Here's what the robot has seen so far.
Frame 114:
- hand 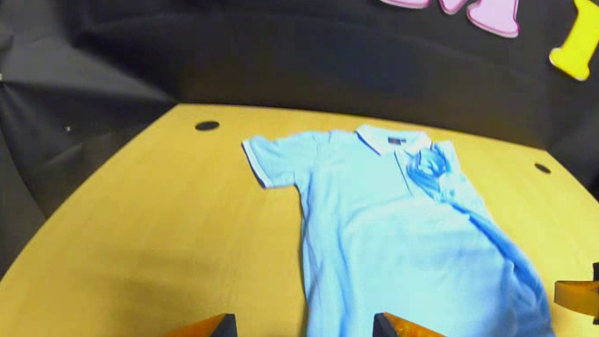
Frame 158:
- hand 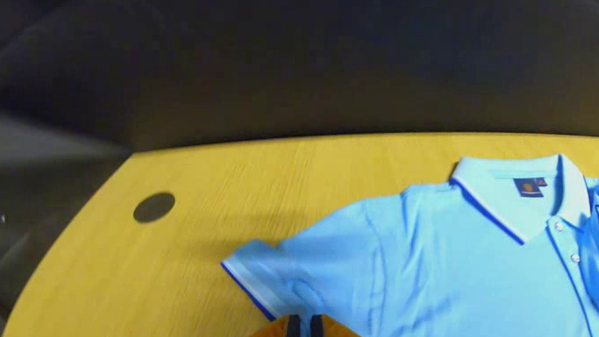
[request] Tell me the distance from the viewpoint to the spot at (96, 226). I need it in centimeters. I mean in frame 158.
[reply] The spot at (96, 226) sits about 27.0 centimeters away.
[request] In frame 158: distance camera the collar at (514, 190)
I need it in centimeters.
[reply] Roughly 22.3 centimeters from the viewpoint.
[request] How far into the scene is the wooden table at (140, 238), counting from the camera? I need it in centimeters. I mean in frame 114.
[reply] Roughly 31.1 centimeters from the viewpoint.
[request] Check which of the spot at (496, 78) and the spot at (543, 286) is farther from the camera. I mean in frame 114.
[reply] I'd go with the spot at (496, 78).
